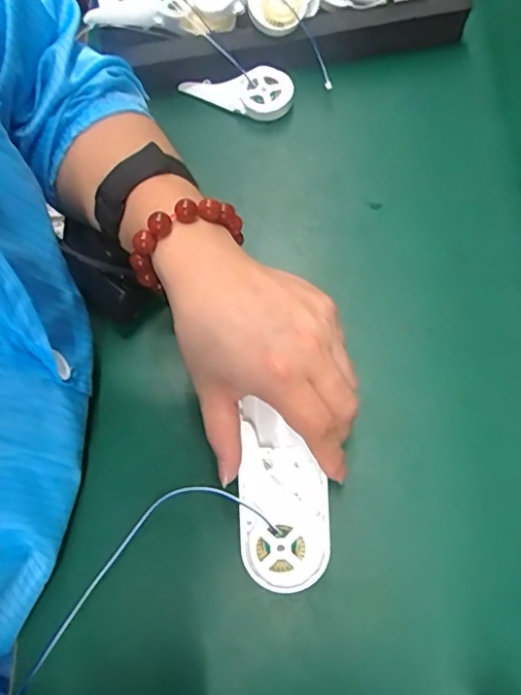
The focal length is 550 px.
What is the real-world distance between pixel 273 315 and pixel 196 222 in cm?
7.5

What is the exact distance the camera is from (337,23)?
0.454 m

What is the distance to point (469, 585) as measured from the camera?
334 mm

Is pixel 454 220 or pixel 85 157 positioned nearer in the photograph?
pixel 85 157

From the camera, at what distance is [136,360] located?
0.399 metres

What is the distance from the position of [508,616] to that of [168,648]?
20.4 centimetres

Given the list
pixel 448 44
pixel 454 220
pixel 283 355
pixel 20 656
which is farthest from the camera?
pixel 448 44

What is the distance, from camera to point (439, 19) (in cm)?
44.2

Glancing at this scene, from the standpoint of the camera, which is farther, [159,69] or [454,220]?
[159,69]

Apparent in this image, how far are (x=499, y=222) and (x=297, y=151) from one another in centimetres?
16.4

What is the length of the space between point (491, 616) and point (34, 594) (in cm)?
27.1

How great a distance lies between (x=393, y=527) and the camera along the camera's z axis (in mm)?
350

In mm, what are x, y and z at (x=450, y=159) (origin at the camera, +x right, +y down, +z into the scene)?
(147, -146, 429)

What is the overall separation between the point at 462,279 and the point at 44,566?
0.337 meters

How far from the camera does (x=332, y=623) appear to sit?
0.335 metres

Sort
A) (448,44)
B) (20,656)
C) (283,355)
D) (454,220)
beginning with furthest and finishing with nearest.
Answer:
1. (448,44)
2. (454,220)
3. (20,656)
4. (283,355)

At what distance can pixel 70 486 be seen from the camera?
0.348 meters

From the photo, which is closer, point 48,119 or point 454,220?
point 48,119

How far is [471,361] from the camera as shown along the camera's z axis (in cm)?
38.3

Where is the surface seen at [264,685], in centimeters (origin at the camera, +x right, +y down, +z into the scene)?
(0.3, 19.8, 32.9)

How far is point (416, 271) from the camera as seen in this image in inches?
16.12

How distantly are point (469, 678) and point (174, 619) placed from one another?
176 millimetres

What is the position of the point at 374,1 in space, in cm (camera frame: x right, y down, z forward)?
(9.2, -27.9, 44.2)
